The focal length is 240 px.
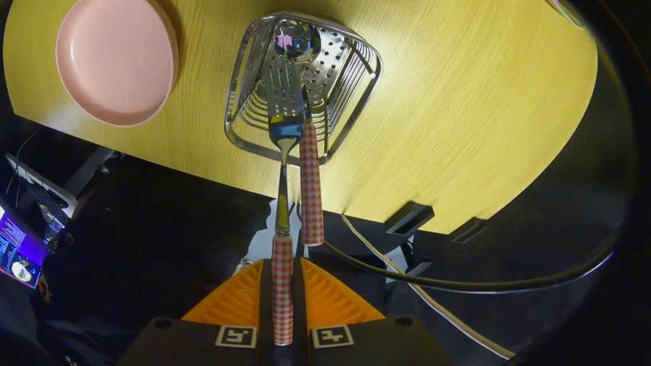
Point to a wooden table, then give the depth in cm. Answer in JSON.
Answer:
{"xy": [470, 79], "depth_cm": 19.6}

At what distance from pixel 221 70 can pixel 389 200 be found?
0.965 feet

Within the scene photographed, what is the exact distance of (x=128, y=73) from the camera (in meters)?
0.182

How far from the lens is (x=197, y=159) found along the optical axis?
30.1 cm

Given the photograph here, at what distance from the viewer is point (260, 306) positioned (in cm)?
8.8

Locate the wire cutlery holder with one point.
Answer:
(356, 90)

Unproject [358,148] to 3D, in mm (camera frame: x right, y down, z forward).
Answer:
(40, -46, 275)

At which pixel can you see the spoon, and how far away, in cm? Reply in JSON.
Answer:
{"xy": [311, 182], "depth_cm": 14.3}

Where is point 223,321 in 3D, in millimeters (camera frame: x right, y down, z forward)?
(-36, 63, 73)

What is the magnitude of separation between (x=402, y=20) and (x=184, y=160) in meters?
0.338

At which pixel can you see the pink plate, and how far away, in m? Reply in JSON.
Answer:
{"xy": [116, 54], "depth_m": 0.157}

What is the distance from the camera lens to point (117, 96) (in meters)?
0.204

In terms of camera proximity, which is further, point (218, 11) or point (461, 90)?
point (461, 90)

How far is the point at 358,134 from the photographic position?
0.852 feet

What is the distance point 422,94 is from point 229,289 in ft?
0.806

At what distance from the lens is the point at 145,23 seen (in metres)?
0.136

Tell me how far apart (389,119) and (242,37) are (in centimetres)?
17.5

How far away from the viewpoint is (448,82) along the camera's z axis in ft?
0.663

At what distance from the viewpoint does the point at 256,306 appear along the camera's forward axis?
0.088m

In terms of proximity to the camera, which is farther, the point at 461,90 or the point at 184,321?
the point at 461,90

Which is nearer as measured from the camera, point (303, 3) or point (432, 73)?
point (303, 3)

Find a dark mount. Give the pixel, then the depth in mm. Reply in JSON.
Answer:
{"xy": [408, 217], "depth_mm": 358}

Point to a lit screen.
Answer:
(4, 239)
